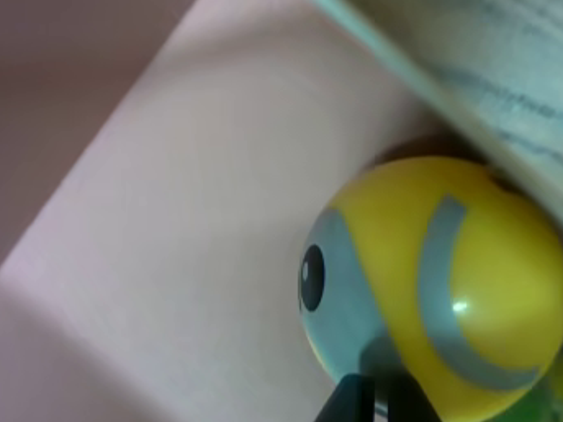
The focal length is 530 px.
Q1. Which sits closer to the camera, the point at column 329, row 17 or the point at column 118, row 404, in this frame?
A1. the point at column 329, row 17

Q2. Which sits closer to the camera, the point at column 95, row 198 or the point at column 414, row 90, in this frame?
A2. the point at column 414, row 90

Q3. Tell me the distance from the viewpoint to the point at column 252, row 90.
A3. about 15.1 centimeters

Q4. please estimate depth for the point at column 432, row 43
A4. about 13.5 centimeters

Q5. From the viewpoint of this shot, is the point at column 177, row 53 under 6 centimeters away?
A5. nope

